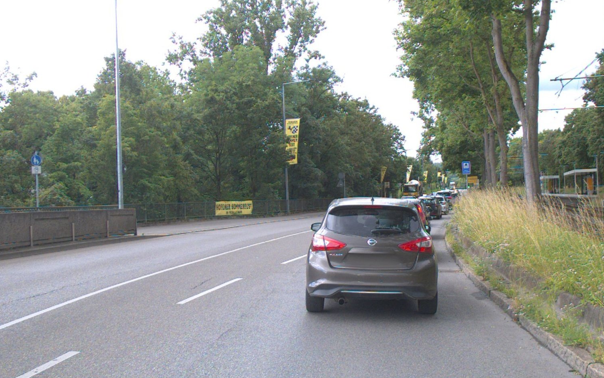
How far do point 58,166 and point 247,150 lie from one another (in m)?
18.9

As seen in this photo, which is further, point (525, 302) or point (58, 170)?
point (58, 170)

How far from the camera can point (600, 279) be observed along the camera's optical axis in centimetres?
683

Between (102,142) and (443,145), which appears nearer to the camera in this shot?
(102,142)

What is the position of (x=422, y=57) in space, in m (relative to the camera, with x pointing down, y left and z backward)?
(-4.65, -4.46, -24.00)

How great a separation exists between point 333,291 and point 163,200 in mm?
32455

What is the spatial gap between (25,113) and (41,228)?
1926 cm

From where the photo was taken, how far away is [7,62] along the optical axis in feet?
116

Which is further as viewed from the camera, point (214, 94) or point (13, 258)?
point (214, 94)

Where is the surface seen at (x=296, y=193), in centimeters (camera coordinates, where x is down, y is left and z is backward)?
(38, 49, -5973)

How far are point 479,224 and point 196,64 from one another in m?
58.2

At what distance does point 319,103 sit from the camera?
70.6 metres

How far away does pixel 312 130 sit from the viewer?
194 ft

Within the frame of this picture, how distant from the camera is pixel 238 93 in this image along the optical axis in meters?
50.8

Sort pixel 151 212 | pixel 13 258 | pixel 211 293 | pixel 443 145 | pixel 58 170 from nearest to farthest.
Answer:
pixel 211 293
pixel 13 258
pixel 58 170
pixel 151 212
pixel 443 145

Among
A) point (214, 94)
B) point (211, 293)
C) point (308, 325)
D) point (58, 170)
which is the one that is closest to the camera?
point (308, 325)

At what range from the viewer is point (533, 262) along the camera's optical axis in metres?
9.47

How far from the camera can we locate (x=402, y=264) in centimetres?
808

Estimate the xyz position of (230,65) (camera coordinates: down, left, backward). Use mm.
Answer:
(-10344, 6246, -57499)

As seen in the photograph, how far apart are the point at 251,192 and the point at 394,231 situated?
48.3 metres

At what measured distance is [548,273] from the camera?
29.4ft

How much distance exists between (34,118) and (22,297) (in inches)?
1107

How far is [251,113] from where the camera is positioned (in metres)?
49.5
